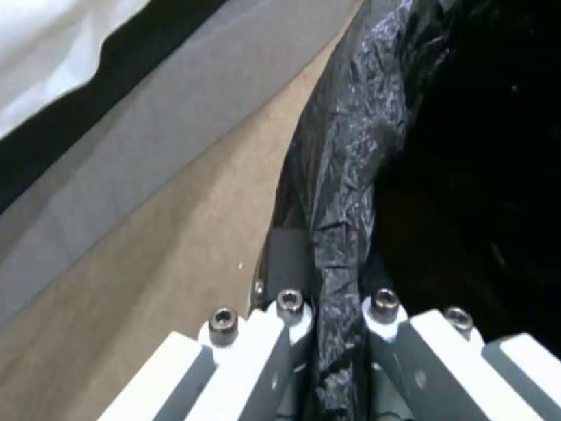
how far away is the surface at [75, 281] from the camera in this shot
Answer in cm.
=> 48.6 centimeters.
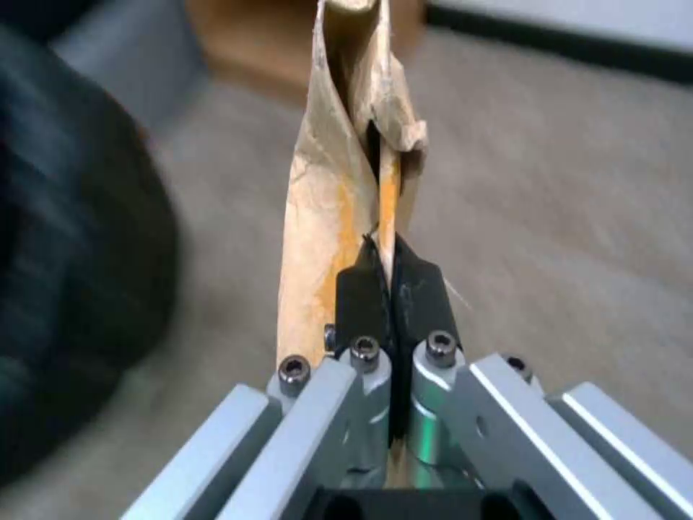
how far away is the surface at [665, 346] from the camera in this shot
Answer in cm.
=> 42.2 centimeters.
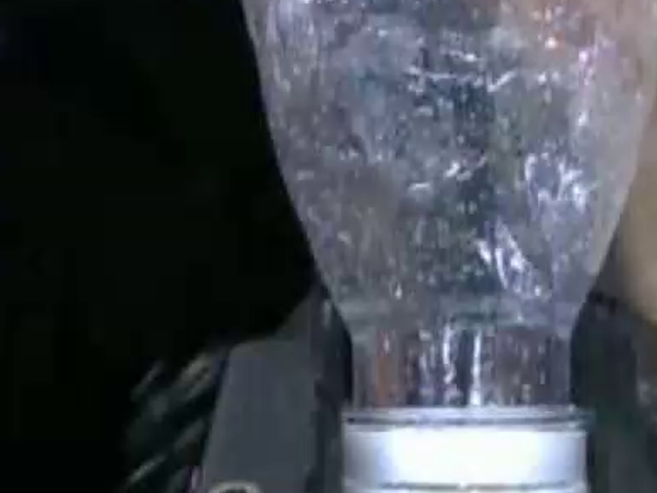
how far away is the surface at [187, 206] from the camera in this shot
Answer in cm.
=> 31.7 centimeters.
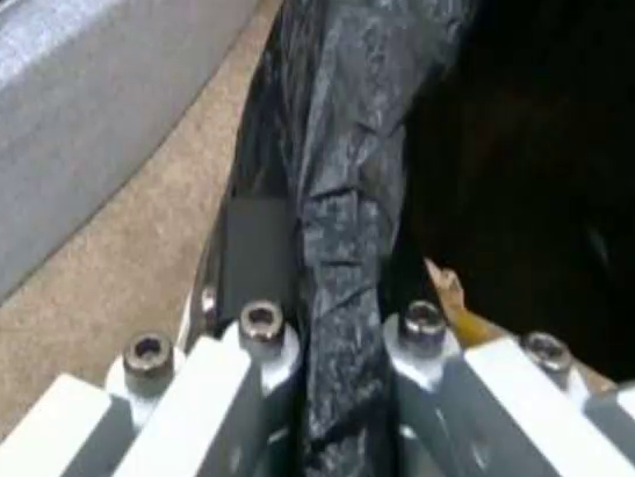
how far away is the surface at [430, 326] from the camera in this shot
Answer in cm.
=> 9.8 centimeters.
